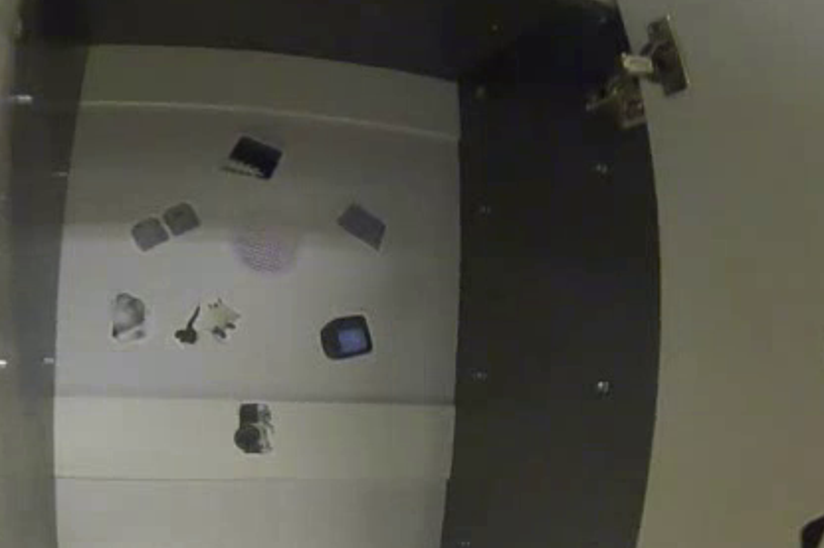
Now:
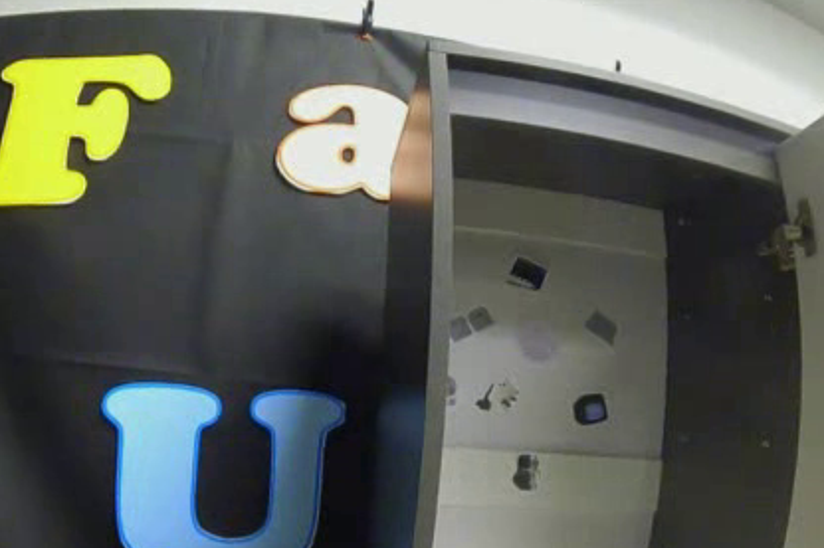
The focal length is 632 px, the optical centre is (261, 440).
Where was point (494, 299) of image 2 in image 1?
[202, 192]
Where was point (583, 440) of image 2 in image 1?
[336, 380]
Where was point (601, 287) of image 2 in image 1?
[362, 174]
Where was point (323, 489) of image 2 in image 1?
hidden
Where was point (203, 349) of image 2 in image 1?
out of view
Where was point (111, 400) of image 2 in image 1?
out of view
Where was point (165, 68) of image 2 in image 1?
out of view
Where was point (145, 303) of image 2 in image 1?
out of view
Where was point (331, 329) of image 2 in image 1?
hidden
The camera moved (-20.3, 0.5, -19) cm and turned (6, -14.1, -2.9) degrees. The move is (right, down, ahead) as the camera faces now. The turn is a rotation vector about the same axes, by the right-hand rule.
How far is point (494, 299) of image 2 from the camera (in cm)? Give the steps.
In image 1: (202, 192)
Lens distortion: too large to triangulate
Depth ≈ 74.6 cm
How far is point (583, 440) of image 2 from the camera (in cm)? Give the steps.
In image 1: (336, 380)
Lens distortion: too large to triangulate
Depth ≈ 73.2 cm
